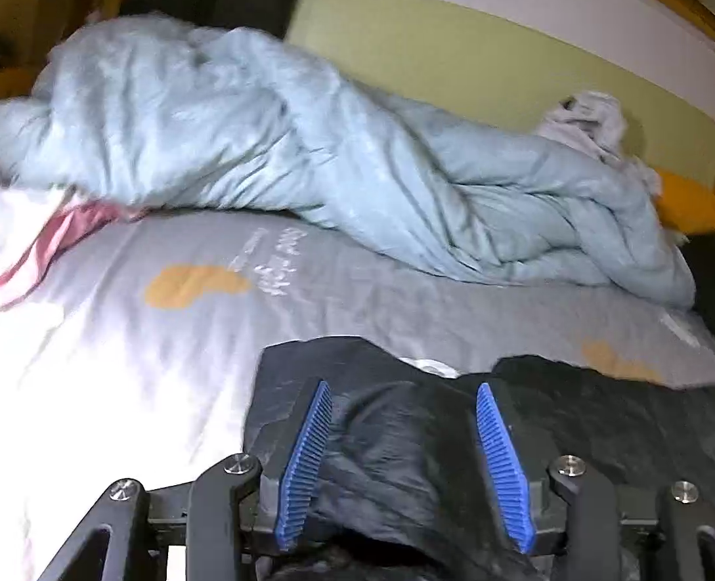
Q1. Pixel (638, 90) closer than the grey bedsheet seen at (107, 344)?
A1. nope

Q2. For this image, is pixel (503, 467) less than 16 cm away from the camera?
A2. yep

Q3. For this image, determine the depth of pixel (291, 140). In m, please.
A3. Approximately 0.640 m.

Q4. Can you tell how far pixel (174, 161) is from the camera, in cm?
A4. It's about 54.6 cm away.

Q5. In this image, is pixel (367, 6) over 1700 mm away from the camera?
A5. nope

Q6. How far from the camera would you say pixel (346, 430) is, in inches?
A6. 8.2 in or so.

